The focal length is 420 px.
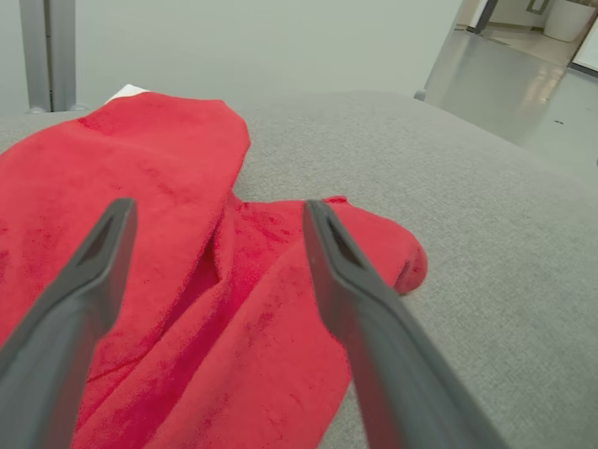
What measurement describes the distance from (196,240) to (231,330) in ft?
0.14

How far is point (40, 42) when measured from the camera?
0.54 meters

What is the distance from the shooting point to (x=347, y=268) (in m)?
0.09

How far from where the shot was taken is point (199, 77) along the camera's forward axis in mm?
755

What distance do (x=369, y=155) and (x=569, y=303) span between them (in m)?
0.19

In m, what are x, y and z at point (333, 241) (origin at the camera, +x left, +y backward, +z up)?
(-0.007, -0.093, -0.004)

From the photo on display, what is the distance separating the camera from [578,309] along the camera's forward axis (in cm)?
34.2

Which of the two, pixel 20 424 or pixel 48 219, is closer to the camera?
pixel 20 424

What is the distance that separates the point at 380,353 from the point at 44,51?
685 mm

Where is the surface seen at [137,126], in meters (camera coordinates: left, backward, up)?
(0.104, -0.250, 0.064)

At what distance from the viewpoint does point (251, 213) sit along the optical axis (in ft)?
0.81

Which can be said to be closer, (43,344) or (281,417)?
(43,344)

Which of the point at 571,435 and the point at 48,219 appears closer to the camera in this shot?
the point at 48,219

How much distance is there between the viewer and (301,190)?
0.33 meters

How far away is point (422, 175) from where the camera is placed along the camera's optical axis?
0.42 metres

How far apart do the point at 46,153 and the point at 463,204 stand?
0.34 meters

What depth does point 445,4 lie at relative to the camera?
107.6cm

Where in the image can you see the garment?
[141,272]
